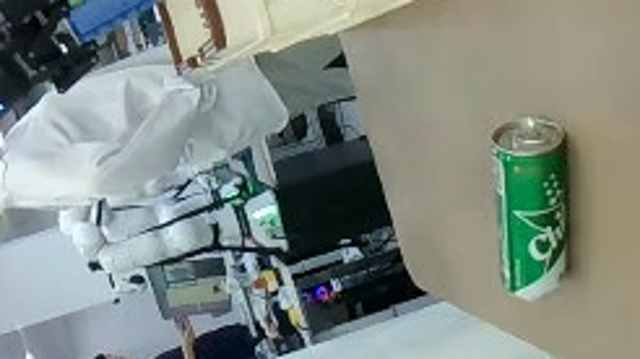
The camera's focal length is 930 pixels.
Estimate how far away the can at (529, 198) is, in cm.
71.2
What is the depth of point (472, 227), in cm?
91.4
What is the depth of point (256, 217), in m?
3.292
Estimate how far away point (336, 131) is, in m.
3.751
